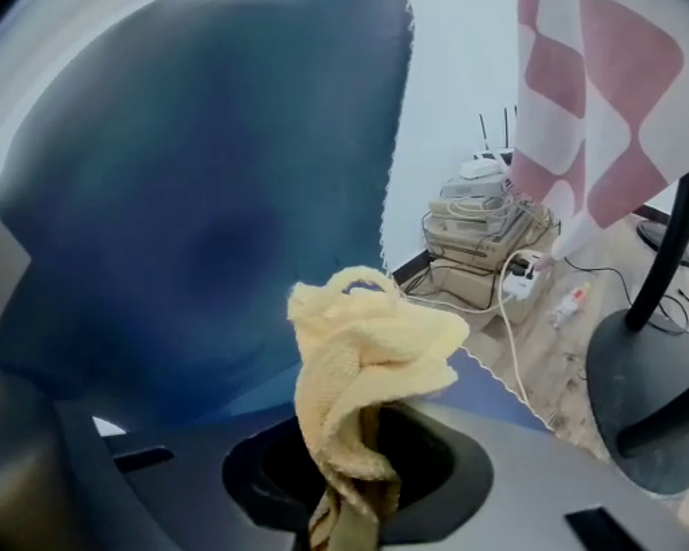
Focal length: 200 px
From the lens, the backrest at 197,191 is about 8.9 cm away.
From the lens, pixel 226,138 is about 8.3 cm away.
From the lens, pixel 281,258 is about 13.0 cm away.
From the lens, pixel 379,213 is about 15.0 cm away.
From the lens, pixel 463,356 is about 12.5 cm away.
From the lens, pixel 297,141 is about 9.7 cm away.
